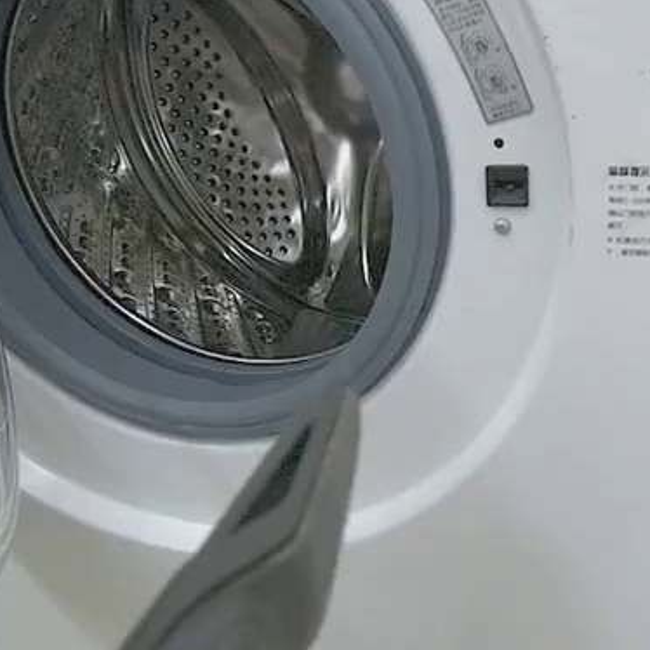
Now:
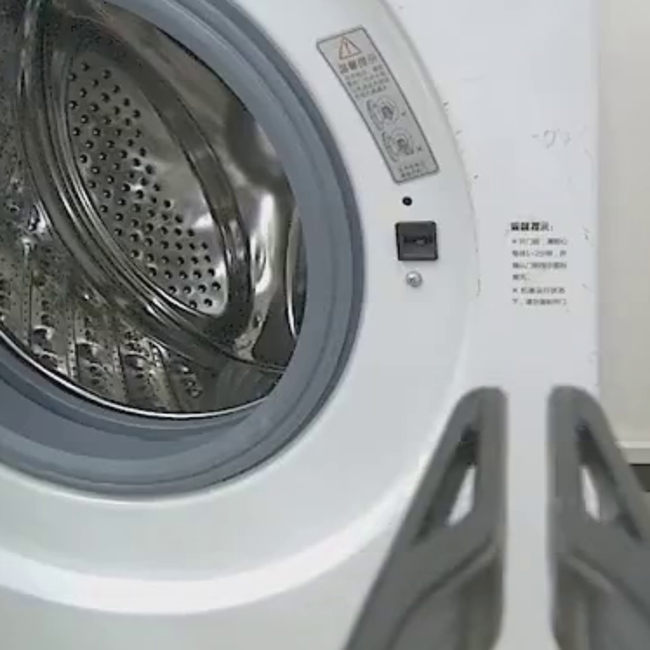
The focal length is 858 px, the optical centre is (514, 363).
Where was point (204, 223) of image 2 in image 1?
[280, 169]
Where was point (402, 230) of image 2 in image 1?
[492, 173]
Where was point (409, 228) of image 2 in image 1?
[499, 172]
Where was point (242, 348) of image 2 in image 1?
[315, 296]
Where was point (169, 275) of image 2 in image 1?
[245, 221]
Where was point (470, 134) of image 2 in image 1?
[569, 71]
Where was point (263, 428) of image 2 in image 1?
[343, 375]
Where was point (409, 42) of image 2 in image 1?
out of view
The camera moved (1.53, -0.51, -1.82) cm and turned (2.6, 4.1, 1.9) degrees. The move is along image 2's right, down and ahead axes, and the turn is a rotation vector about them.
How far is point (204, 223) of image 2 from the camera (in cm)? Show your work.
Same point in image 1: (280, 169)
Lens distortion: small
Without the rotation = (280, 169) rotated by (-2.6, -4.1, -1.9) degrees = (209, 215)
Parallax in y = 215 - 223 = -8 px, too small to triangulate
Depth ≈ 86.8 cm
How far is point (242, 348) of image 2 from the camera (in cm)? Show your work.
Same point in image 1: (315, 296)
Lens distortion: small
Without the rotation = (315, 296) rotated by (-2.6, -4.1, -1.9) degrees = (248, 342)
Parallax in x = 248 - 242 = 6 px, too small to triangulate
Depth ≈ 92.1 cm
